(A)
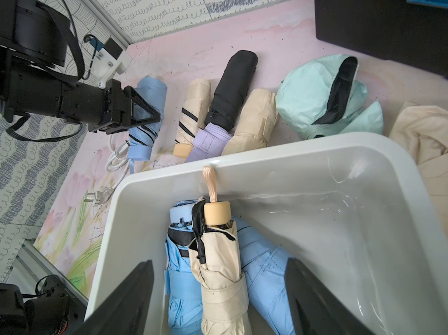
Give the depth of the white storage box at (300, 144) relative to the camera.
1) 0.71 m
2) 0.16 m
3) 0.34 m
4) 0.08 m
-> 2
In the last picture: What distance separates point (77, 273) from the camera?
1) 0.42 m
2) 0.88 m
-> 1
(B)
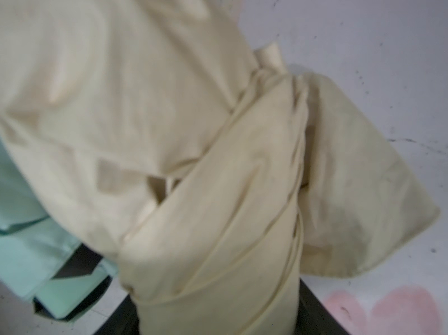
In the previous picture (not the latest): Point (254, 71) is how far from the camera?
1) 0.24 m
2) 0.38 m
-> 2
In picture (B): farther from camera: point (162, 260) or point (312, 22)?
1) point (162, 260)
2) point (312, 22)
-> 2
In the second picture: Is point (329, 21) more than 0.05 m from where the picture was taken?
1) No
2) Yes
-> 2
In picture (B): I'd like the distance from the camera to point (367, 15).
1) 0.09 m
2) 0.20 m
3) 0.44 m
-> 1
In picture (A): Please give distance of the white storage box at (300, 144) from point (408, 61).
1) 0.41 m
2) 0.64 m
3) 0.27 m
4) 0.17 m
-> 3
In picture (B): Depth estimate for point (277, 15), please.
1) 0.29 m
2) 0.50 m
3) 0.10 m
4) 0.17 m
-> 3
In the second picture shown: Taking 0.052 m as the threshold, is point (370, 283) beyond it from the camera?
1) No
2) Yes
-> 2
